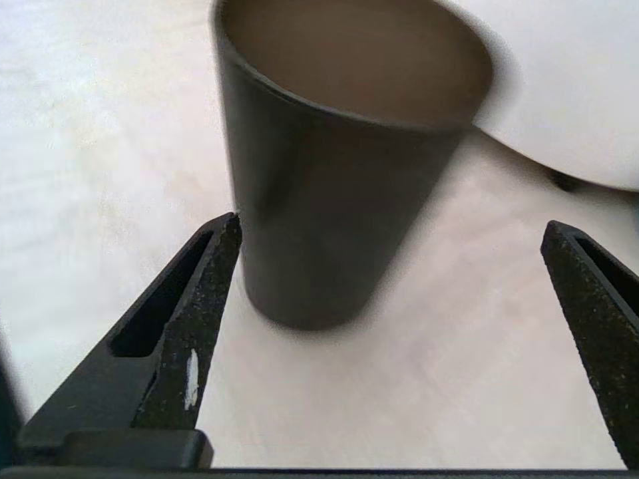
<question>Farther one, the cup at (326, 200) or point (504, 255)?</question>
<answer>point (504, 255)</answer>
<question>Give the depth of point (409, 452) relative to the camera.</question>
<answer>6 inches</answer>
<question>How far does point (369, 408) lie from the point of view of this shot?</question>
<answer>6 inches</answer>
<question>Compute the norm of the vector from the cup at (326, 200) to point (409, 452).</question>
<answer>4 inches</answer>
